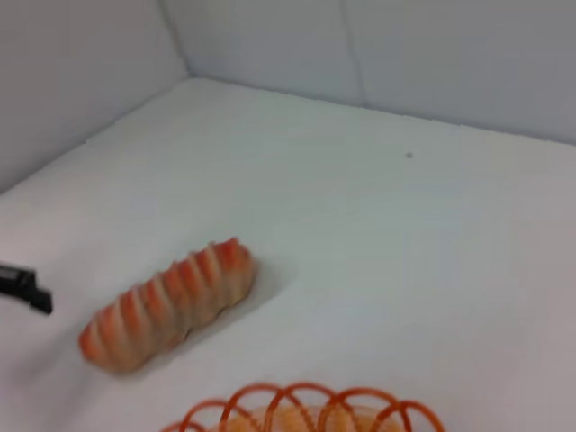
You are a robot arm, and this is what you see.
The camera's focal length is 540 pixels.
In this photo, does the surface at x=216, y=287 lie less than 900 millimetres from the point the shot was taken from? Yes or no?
yes
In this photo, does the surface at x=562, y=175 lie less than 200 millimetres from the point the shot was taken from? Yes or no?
no
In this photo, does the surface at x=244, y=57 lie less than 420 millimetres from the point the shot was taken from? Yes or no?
no
